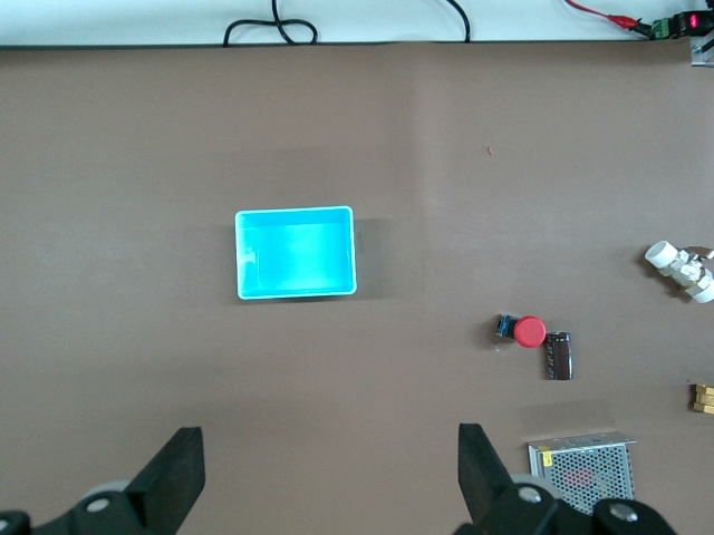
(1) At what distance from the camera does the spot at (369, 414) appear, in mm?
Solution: Somewhere near 586 millimetres.
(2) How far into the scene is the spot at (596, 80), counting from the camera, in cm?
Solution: That's 60.5 centimetres.
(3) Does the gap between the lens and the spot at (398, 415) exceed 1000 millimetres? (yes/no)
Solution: No.
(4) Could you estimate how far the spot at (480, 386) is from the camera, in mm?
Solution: Maybe 589 millimetres.
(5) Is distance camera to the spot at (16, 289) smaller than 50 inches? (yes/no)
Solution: Yes.
